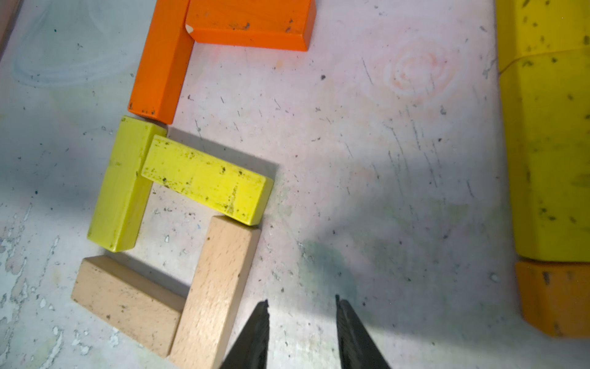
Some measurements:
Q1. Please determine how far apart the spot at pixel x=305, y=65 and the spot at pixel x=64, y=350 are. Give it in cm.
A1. Roughly 29 cm in a straight line.

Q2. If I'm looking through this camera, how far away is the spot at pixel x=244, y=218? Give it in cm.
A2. About 13 cm from the camera.

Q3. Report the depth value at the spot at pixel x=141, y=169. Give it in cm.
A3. The camera is 15 cm from the spot at pixel x=141, y=169.

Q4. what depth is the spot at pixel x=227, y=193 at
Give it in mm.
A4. Depth: 131 mm.

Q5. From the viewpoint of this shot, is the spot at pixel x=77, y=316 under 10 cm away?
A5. No.

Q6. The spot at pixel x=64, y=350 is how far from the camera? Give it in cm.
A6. That's 17 cm.

